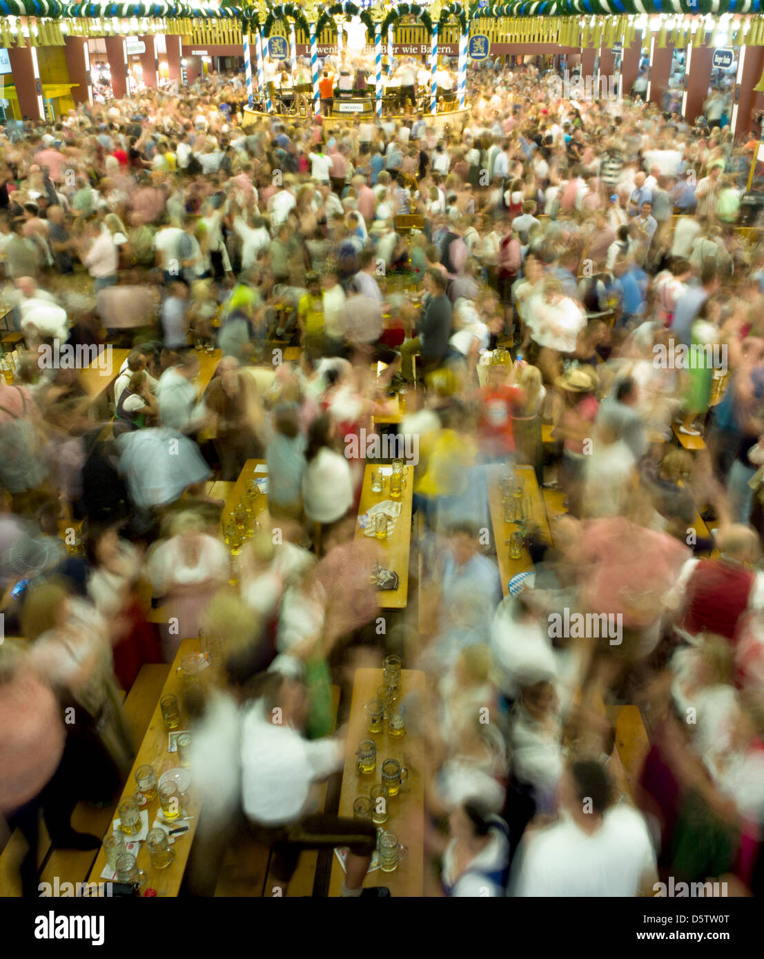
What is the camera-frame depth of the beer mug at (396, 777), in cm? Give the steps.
Opposite edges: (392, 758), (392, 797)
Real size parallel to the image plane: about 13.7 cm
Size in pixels = 797 - 758 = 39 px
Focal length: about 780 px
Depth = focal length * real size / size in pixels = 780 * 13.7 / 39 = 274.0 cm
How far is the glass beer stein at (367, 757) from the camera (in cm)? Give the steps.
Opposite edges: (367, 739), (365, 775)
Real size parallel to the image plane: about 12.9 cm
Size in pixels = sqrt((367 - 365)^2 + (775 - 739)^2) = 36 px
Depth = focal length * real size / size in pixels = 780 * 12.9 / 36 = 279.5 cm
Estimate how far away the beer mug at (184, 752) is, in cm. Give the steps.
Opposite edges: (184, 732), (184, 768)
Real size parallel to the image plane: about 13.1 cm
Size in pixels = 768 - 732 = 36 px
Depth = focal length * real size / size in pixels = 780 * 13.1 / 36 = 283.8 cm
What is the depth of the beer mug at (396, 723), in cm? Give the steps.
Opposite edges: (398, 705), (400, 737)
Real size parallel to the image plane: about 12.0 cm
Size in pixels = sqrt((400 - 398)^2 + (737 - 705)^2) = 32 px
Depth = focal length * real size / size in pixels = 780 * 12.0 / 32 = 292.5 cm
